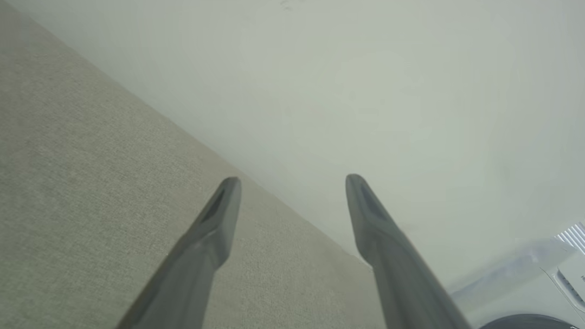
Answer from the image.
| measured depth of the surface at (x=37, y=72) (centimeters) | 28 |
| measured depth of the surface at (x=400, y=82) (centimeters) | 60 |
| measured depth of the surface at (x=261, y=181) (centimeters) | 69 |
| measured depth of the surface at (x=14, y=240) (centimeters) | 17 |
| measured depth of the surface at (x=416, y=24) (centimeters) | 54 |
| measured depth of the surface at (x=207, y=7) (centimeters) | 49 |
